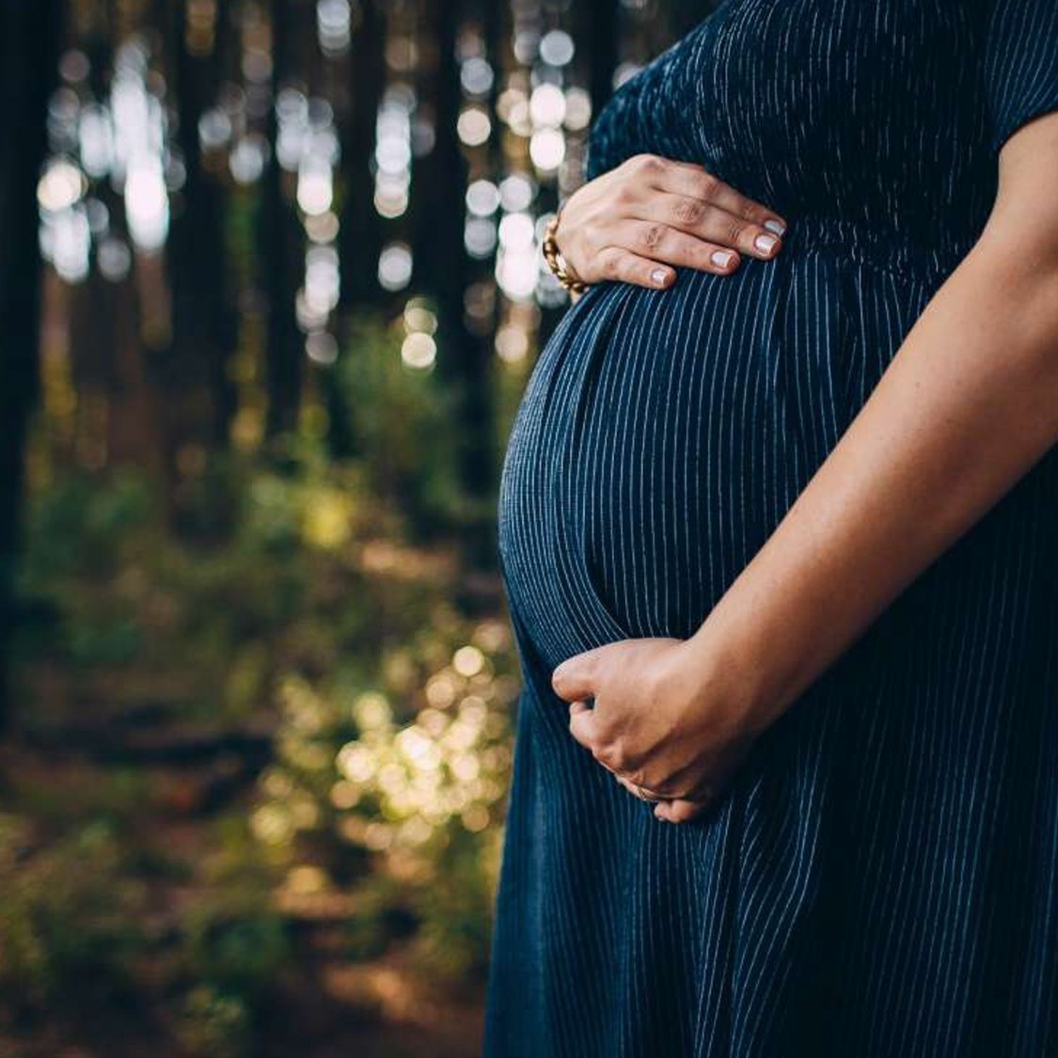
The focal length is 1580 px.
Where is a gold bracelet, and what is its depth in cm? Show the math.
Position in the image: (560, 260)
Endpoints: (548, 222), (574, 293)
Apparent span = √((574 − 548)² + (293 − 222)²) = 76 px
Real span ≈ 4.5 cm
Distance from the camera = focal length × real span ÷ apparent span = 1580 × 4.5 ÷ 76 = 93.6 cm
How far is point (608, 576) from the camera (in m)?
0.759
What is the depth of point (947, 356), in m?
0.649
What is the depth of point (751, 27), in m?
0.739
